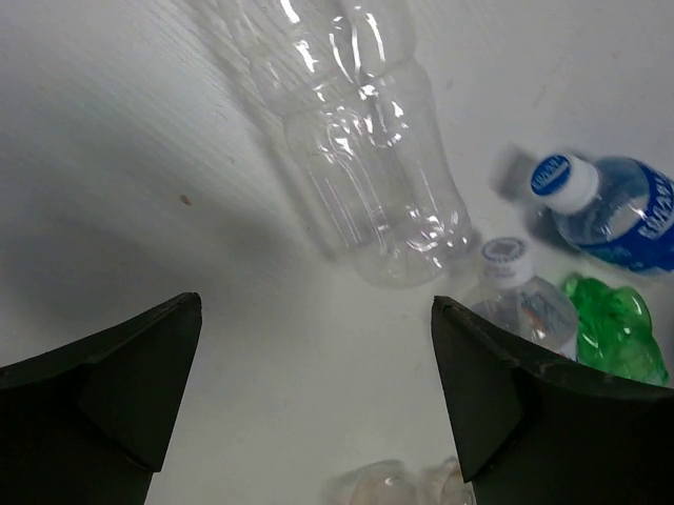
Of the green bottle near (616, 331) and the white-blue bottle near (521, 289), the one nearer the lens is the white-blue bottle.
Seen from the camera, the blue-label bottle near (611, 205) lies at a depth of 238 mm.
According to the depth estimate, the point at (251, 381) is 255 mm from the camera.
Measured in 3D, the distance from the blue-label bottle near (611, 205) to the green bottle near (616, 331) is 102 mm.
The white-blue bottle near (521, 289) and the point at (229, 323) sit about 168 mm from each other.
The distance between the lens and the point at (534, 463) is 73 mm.
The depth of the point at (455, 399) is 120 mm.
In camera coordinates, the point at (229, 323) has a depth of 235 mm.
